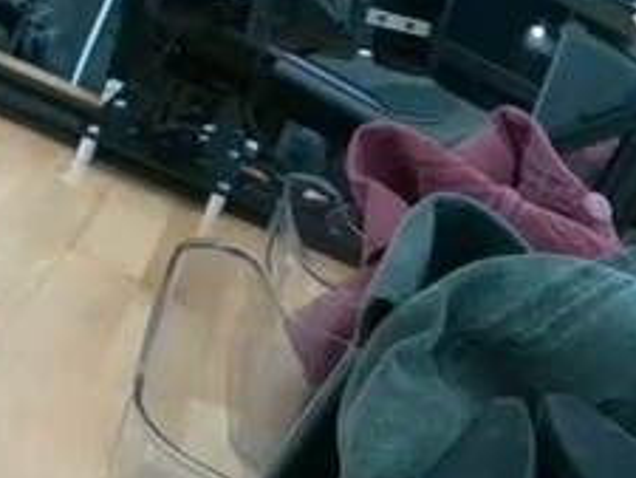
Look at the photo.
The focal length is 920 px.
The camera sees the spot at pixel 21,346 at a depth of 46 cm.
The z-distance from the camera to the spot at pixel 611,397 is 27 cm.
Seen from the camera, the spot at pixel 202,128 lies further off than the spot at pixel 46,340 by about 29 cm.
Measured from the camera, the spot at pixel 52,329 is 49 cm away.
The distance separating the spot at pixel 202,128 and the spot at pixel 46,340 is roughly 33 cm.
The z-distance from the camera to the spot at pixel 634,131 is 76 cm.
